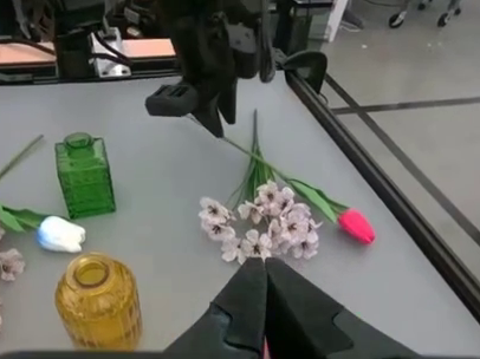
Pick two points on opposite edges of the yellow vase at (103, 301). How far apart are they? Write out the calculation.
True size ≈ 5.8 cm
Edges: (56, 301), (137, 301)
Size in the image = 137 − 56 = 81 px
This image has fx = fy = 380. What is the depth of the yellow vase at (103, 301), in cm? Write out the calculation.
Depth = focal length × true size ÷ size in the image = 380 × 5.8 ÷ 81 = 27.2 cm
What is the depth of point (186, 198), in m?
0.468
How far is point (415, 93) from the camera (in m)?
2.543
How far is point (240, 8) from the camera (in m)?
0.381
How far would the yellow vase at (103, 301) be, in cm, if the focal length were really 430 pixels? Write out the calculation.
Depth = focal length × true size ÷ size in the image = 430 × 5.8 ÷ 81 = 30.8 cm
